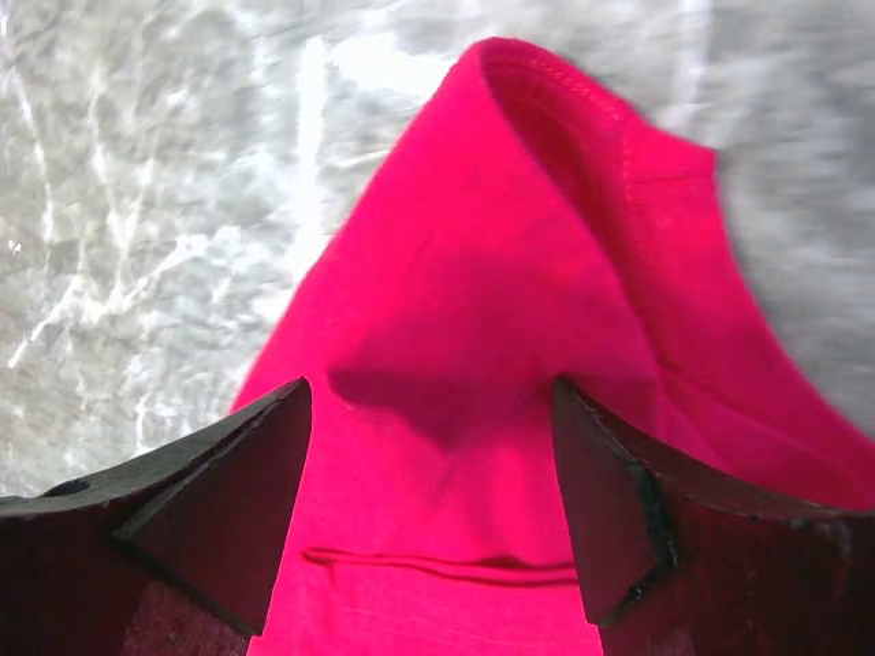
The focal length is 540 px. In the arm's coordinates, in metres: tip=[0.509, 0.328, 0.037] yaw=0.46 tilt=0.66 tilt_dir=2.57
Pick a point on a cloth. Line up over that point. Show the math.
Cloth: pixel (533, 239)
Spot straight below the gripper: (441, 380)
Error right in the image ~ 0.024 m
Error up in the image ~ 0.043 m
Image right, in the arm's axes = (cos(yaw), sin(yaw)) = (cos(0.46), sin(0.46)) = (0.896, 0.444)
Image up, in the arm's axes = (-sin(yaw), cos(yaw)) = (-0.444, 0.896)
Move = error right * image right + error up * image up = 0.024 * (0.896, 0.444) + 0.043 * (-0.444, 0.896) = (0.002, 0.049) m
Target = tip + move = (0.509, 0.328) + (0.002, 0.049) = (0.511, 0.377) m
Distance to move = sqrt(0.002**2 + 0.049**2) = 0.049 m
Lined up already (within 0.02 m)? 0.049 >= 0.02, so no
